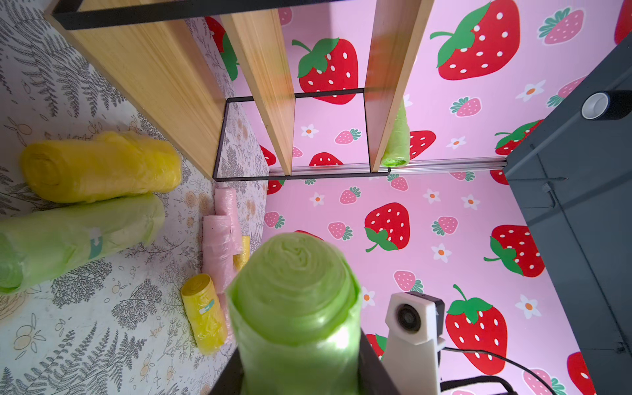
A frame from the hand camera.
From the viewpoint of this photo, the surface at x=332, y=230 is 82 cm away.
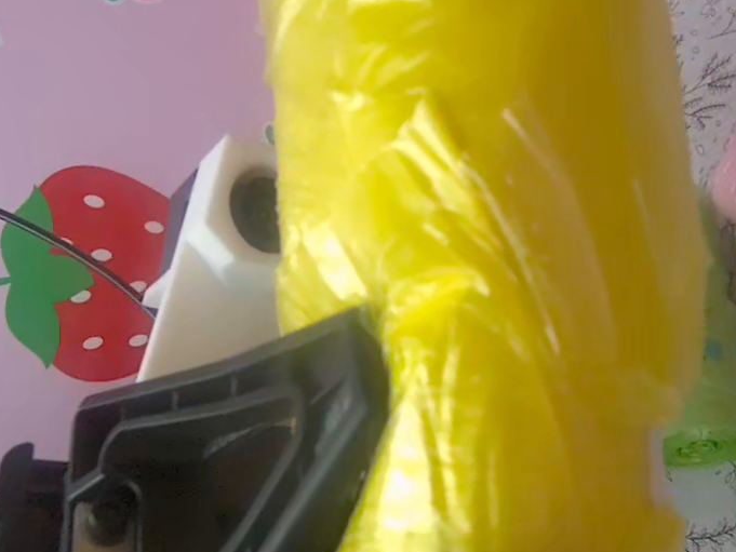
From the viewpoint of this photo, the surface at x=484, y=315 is 7 cm away.
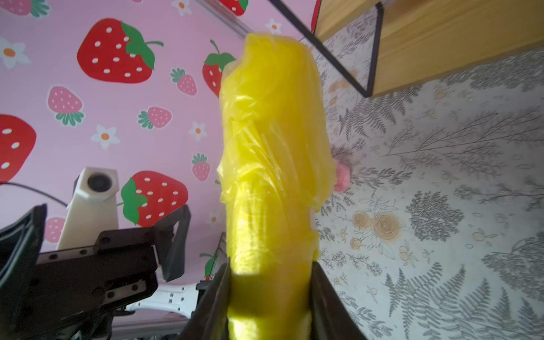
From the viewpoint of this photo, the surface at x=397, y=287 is 26 cm away.
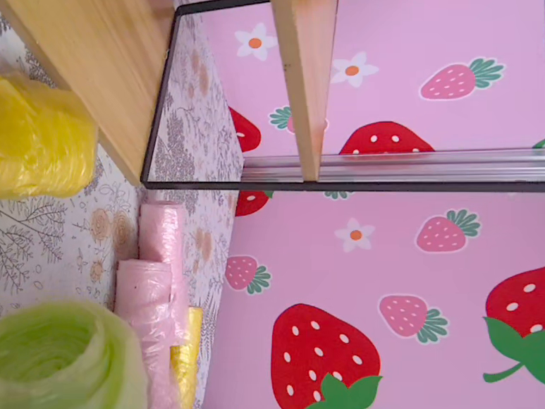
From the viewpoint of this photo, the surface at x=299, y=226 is 88 cm away.
